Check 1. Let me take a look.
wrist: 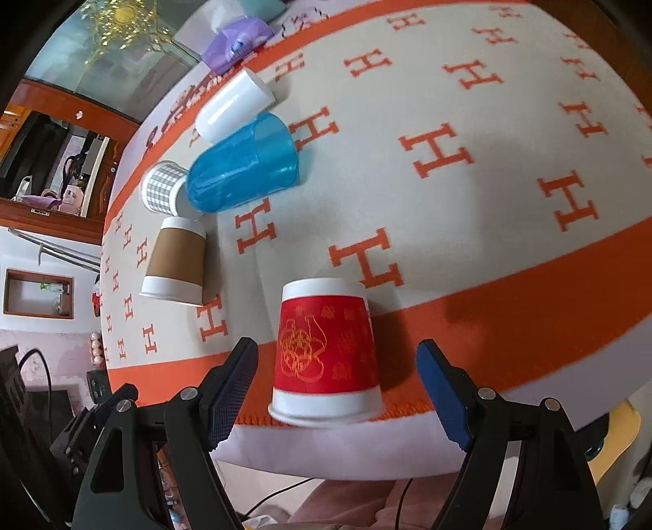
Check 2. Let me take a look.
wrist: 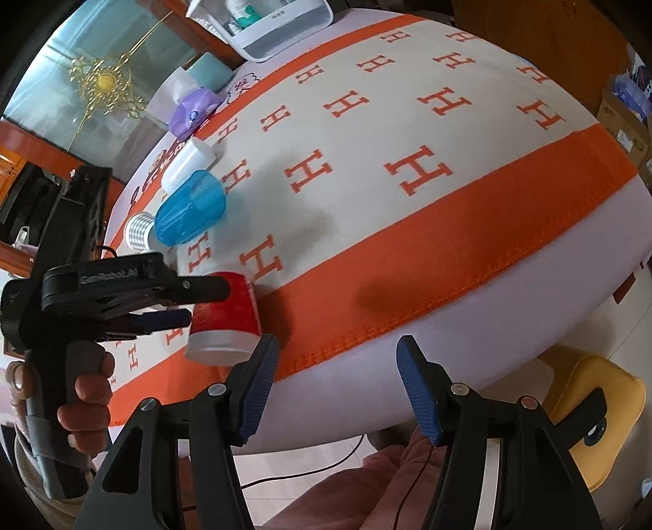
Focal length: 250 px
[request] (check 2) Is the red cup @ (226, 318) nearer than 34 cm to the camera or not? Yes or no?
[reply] yes
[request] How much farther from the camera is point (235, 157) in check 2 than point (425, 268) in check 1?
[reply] 15.8 cm
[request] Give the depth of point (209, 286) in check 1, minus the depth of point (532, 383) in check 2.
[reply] -36.8 cm
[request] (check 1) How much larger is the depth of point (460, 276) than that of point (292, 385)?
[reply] 3.2 cm
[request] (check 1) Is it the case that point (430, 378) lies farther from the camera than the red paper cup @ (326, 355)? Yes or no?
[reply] no
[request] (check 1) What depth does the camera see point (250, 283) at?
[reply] 21.6 cm
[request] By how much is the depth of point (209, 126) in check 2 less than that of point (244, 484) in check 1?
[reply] 52.7 cm
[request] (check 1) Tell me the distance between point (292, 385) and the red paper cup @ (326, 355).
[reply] 2.4 cm
